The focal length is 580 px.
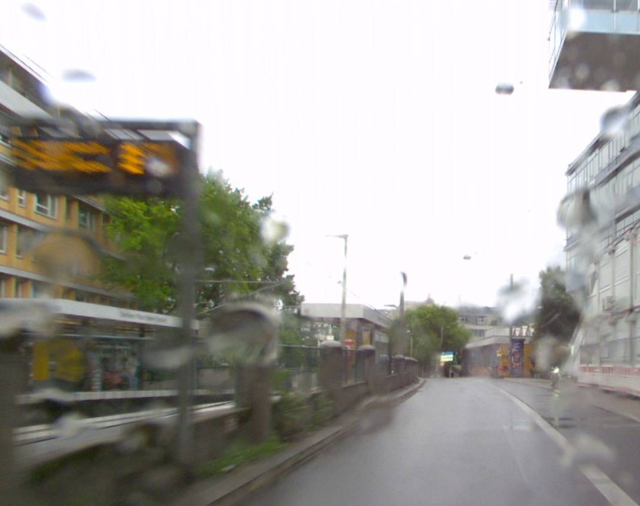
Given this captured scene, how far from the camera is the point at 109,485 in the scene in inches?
206

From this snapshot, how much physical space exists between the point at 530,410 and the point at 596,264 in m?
12.0

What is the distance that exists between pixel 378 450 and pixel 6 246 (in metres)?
40.0

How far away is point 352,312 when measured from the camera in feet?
57.8

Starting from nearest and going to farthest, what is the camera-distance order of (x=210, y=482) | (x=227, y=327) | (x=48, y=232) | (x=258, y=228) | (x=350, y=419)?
(x=210, y=482) < (x=350, y=419) < (x=48, y=232) < (x=258, y=228) < (x=227, y=327)

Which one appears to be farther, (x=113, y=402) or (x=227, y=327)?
(x=227, y=327)

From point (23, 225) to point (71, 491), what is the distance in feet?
141

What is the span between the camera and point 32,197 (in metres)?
7.35

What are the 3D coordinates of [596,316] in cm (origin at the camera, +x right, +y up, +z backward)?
(1164, -251, -2275)

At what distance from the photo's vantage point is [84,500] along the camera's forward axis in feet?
16.4

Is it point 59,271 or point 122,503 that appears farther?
point 59,271

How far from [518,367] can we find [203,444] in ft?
184

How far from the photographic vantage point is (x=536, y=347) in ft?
189

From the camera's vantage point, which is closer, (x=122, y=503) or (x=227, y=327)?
(x=122, y=503)

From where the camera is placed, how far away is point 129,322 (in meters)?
22.8

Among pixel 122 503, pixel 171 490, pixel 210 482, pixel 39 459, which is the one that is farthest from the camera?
pixel 210 482

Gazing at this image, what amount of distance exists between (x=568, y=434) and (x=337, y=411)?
17.4 feet

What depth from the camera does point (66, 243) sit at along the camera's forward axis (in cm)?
4959

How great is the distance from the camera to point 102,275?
159ft

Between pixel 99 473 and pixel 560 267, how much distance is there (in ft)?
201

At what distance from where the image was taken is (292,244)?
219 ft

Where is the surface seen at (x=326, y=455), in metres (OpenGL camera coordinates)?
(0.11, -2.85, -8.33)

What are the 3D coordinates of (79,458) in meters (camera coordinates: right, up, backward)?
(-1.75, -1.57, -4.90)
